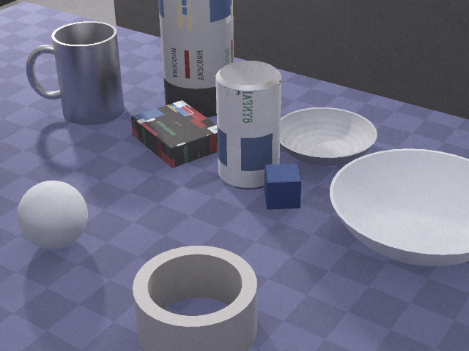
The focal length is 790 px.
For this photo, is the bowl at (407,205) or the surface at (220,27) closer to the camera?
the bowl at (407,205)
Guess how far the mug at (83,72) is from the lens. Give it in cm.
around 92.2 cm
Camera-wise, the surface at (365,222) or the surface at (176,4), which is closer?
the surface at (365,222)
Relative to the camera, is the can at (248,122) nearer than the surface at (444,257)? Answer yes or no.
no
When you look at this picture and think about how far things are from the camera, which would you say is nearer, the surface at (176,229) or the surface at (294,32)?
the surface at (176,229)
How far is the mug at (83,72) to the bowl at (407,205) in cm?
around 40.0 cm
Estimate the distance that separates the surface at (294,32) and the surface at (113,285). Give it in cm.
around 73.5 cm
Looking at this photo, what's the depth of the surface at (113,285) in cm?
around 70.7 cm
